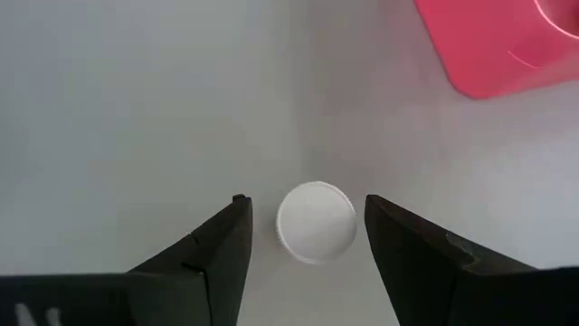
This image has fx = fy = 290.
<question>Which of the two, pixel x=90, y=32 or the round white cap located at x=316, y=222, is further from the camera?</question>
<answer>Pixel x=90, y=32.</answer>
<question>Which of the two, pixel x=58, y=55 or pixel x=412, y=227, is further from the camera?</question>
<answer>Pixel x=58, y=55.</answer>
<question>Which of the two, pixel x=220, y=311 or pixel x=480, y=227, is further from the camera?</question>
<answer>Pixel x=480, y=227.</answer>
